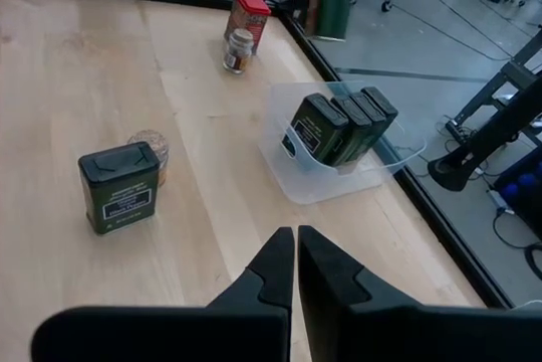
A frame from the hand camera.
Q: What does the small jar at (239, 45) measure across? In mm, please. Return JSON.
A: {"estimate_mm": 40}
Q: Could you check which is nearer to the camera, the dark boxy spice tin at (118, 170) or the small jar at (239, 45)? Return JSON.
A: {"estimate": "dark boxy spice tin"}
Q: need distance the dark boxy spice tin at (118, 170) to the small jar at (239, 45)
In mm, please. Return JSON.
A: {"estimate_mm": 331}
